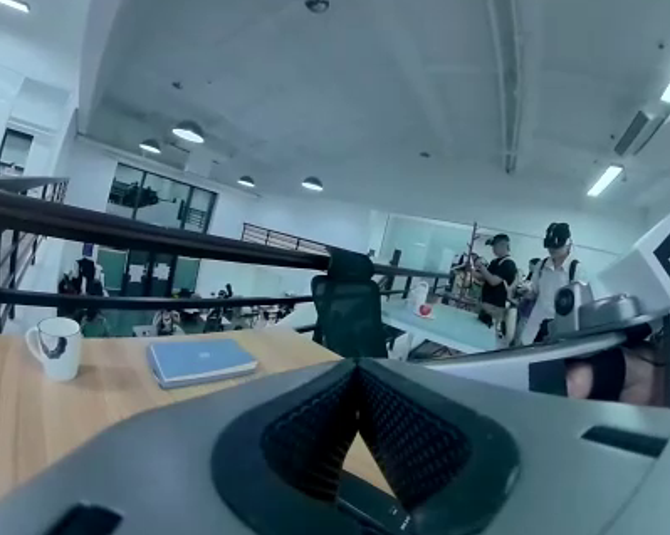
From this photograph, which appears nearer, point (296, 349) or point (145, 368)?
point (145, 368)

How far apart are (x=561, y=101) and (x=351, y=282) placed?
3529 mm

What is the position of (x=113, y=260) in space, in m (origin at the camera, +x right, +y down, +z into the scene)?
(-5.188, -0.044, 4.937)

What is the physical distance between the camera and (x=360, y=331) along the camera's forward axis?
1244 millimetres

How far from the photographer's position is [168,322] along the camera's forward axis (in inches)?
173.62

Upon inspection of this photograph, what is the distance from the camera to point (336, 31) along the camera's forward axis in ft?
7.194

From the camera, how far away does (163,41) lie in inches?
94.21

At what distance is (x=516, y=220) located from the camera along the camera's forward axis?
13.819 ft

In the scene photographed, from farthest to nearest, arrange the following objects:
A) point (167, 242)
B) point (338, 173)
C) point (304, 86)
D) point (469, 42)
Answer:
point (338, 173), point (304, 86), point (469, 42), point (167, 242)

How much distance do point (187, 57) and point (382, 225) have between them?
4638 mm

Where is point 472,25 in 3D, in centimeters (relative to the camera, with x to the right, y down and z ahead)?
(135.7, -238.2, 165.9)

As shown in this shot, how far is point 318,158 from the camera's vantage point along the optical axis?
5.742 meters

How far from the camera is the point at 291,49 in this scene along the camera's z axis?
2591 millimetres

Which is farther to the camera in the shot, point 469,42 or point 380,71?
point 380,71

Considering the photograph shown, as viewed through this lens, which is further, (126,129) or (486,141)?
(126,129)

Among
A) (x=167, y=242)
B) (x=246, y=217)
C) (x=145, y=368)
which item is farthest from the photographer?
(x=246, y=217)

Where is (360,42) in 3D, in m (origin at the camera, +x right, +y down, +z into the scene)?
(0.271, -2.644, 2.319)

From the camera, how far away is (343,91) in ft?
10.975

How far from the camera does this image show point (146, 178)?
5.032 meters

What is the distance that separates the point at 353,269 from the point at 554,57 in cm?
301.5

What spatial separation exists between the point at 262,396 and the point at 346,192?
18.476 ft

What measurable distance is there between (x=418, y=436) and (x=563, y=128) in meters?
4.530

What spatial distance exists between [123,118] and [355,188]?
5.429 m
